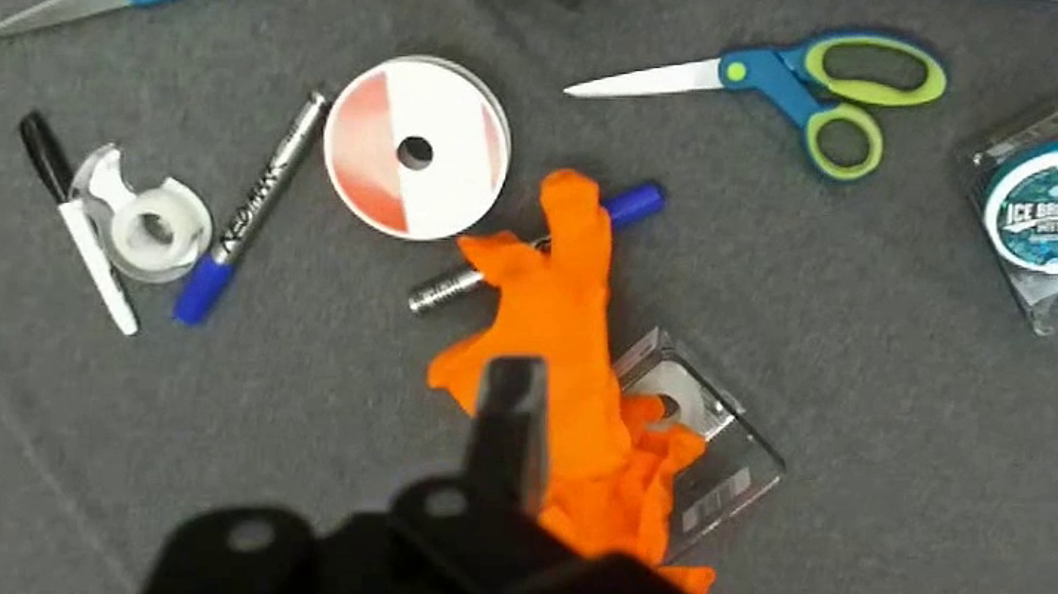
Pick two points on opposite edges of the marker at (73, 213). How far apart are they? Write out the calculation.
Real span ≈ 13.9 cm
Endpoints: (27, 115), (131, 335)
Span in the image = sqrt((131 - 27)^2 + (335 - 115)^2) = 243 px
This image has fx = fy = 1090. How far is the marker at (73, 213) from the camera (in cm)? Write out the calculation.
Distance from the camera = focal length * real span / span in the image = 1090 * 13.9 / 243 = 62.3 cm
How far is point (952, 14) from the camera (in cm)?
58.8
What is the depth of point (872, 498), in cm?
69.9
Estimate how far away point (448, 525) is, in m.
0.111
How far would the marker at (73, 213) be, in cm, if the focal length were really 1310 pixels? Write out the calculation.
Distance from the camera = focal length * real span / span in the image = 1310 * 13.9 / 243 = 74.9 cm
